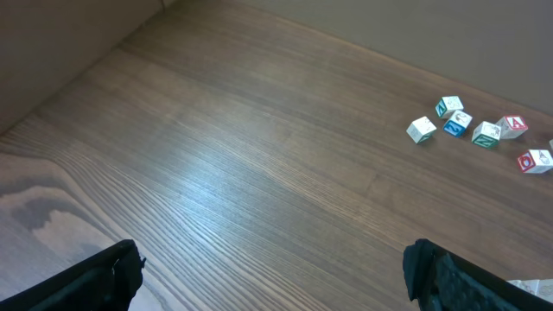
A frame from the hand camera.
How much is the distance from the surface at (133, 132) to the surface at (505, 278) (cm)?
64.2 cm
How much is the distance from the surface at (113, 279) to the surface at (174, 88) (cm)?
54.8 cm
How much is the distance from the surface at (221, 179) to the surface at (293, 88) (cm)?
23.9 cm
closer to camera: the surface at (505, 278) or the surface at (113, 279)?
the surface at (113, 279)
